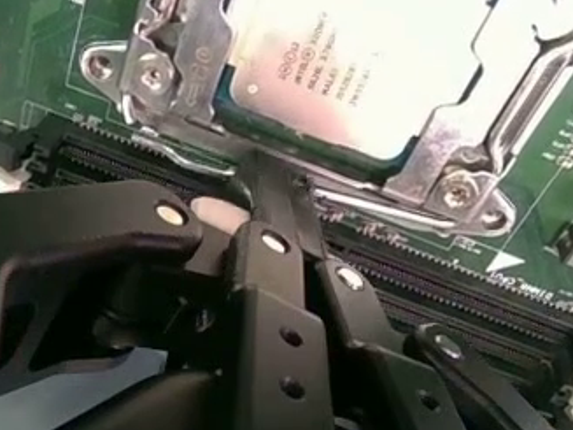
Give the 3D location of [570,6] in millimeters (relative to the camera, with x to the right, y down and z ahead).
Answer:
(52, -38, 133)

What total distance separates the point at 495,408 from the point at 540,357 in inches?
3.02

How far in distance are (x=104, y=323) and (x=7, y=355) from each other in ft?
0.057

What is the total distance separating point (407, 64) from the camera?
0.139 meters

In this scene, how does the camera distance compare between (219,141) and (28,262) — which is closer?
(28,262)

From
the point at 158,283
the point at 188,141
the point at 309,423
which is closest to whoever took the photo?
the point at 309,423

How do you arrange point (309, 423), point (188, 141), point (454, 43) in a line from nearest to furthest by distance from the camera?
point (309, 423), point (454, 43), point (188, 141)

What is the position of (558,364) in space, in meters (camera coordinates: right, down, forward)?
(0.067, 0.037, 0.178)

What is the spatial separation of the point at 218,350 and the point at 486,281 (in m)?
0.099

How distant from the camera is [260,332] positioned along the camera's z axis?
8.9cm

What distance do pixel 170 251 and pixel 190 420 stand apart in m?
0.031

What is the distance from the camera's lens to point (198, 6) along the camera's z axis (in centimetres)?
13.7

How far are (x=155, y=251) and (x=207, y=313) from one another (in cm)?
1.4

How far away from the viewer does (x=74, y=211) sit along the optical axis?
96mm

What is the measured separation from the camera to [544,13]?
134mm

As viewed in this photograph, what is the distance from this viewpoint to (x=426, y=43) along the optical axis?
0.447ft

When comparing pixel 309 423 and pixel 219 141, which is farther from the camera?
pixel 219 141

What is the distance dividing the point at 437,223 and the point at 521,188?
0.064 ft

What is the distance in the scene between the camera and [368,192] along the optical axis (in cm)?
15.9

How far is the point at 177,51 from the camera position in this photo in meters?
0.142

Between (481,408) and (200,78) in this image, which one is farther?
(200,78)

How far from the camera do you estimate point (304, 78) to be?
0.141 metres

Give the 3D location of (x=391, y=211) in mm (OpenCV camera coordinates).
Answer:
(24, -1, 162)
